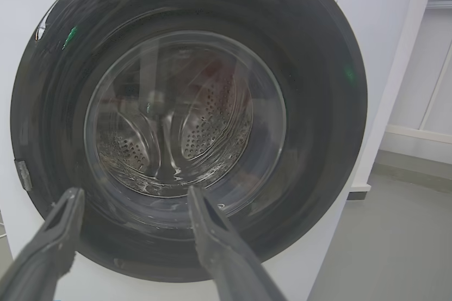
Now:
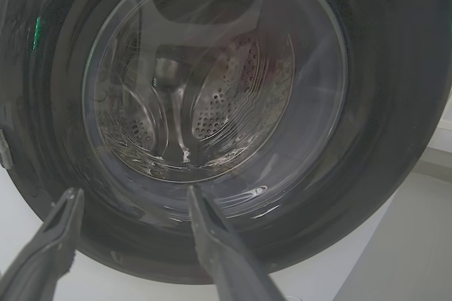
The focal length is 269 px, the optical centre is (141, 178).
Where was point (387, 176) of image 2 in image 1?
[329, 186]
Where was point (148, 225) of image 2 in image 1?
[140, 233]
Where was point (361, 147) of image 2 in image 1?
[305, 164]
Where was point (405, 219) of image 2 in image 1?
[387, 225]
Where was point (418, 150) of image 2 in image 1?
[350, 165]
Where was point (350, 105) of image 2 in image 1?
[292, 132]
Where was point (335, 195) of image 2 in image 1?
[289, 203]
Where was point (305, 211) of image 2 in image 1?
[267, 217]
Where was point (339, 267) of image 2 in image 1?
[309, 266]
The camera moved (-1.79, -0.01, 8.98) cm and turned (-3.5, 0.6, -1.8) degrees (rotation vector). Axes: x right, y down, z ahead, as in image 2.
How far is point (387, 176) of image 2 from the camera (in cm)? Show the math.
In image 1: (329, 186)
Lens distortion: too large to triangulate
Depth by eye ≈ 31.5 cm
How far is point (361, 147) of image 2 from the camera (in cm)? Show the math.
In image 1: (305, 164)
Lens distortion: too large to triangulate
Depth by eye ≈ 30.9 cm
